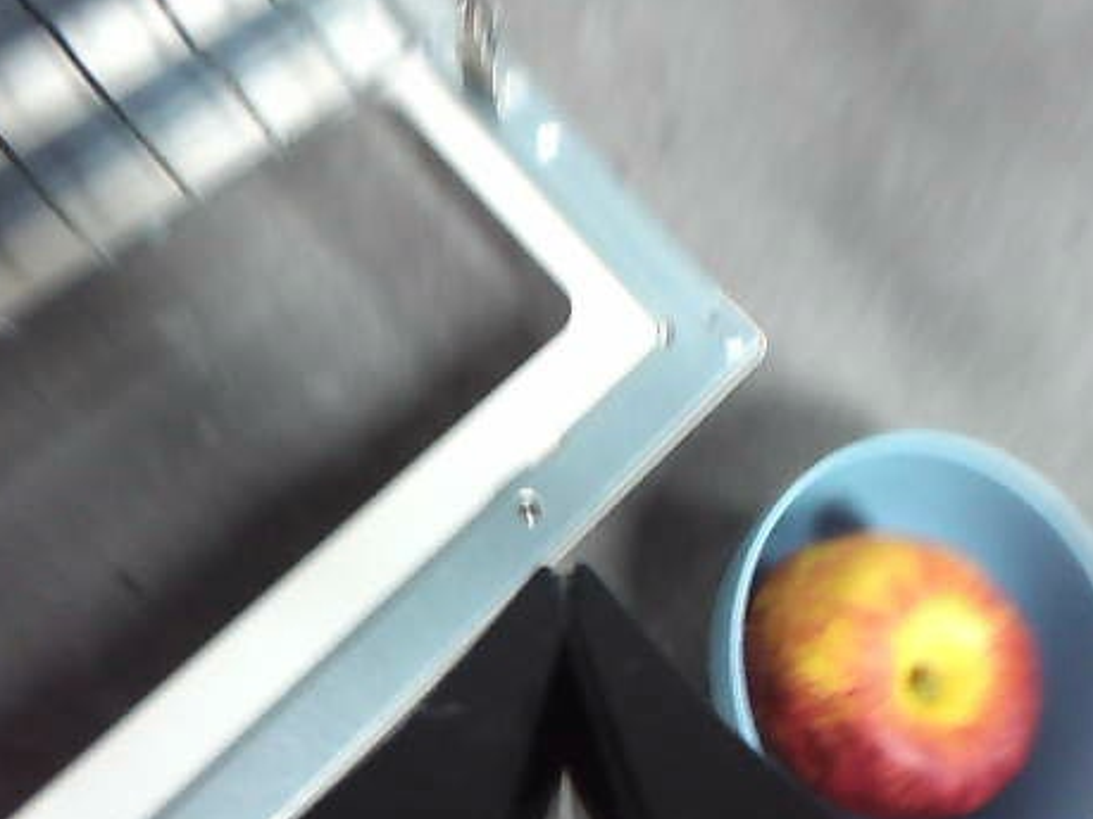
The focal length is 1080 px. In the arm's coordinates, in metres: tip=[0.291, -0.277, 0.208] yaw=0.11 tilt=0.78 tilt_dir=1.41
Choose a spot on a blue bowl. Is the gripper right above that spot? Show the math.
Blue bowl: at (932, 486)
Spot straight below the gripper: (397, 702)
Offset right in the image ≈ 0.148 m
Offset up in the image ≈ 0.058 m
Image right, in the arm's axes = (cos(yaw), sin(yaw)) = (cos(0.11), sin(0.11)) = (0.994, 0.110)
Image up, in the arm's axes = (-sin(yaw), cos(yaw)) = (-0.110, 0.994)
Move = offset right × image right + offset up × image up = 0.148 × (0.994, 0.110) + 0.058 × (-0.110, 0.994) = (0.141, 0.074) m
Target = tip + move = (0.291, -0.277) + (0.141, 0.074) = (0.432, -0.203) m
Distance to move = √(0.141² + 0.074²) = 0.159 m
Lined up (within 0.02 m)? 0.159 ≥ 0.02, so no
